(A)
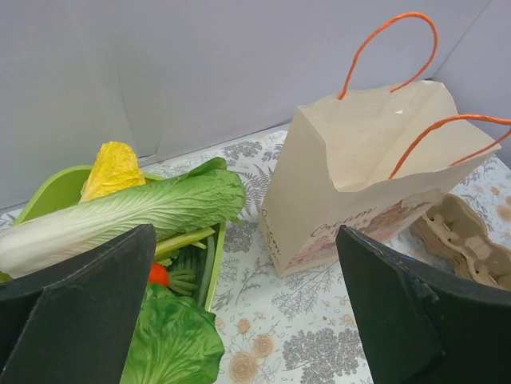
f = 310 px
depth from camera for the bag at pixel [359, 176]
The distance between the camera and the bag at pixel [359, 176] comes out to 53 centimeters.

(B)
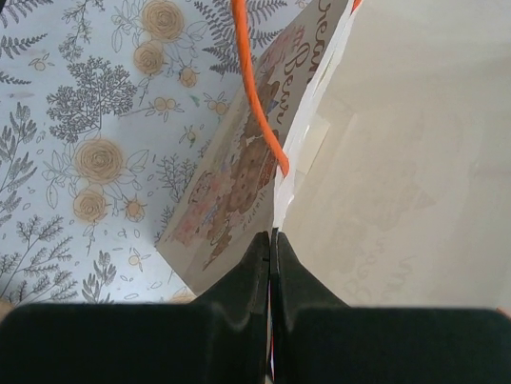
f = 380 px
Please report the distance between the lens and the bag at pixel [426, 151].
Measured from the camera, the bag at pixel [426, 151] is 24 centimeters away.

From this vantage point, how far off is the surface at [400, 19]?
The surface at [400, 19] lies at roughly 21 centimeters from the camera.

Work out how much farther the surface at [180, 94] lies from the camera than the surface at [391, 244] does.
The surface at [180, 94] sits deeper in the scene than the surface at [391, 244], by 13 centimeters.

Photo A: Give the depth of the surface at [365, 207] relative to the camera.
Relative to the camera, the surface at [365, 207] sits at a depth of 35 centimeters.

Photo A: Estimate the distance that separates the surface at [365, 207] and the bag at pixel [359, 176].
In the real scene, the surface at [365, 207] and the bag at pixel [359, 176] are separated by 20 centimeters, point to point.

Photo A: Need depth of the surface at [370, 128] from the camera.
The picture puts the surface at [370, 128] at a depth of 43 centimeters.

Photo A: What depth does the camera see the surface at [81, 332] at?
The distance between the lens and the surface at [81, 332] is 8 centimeters.

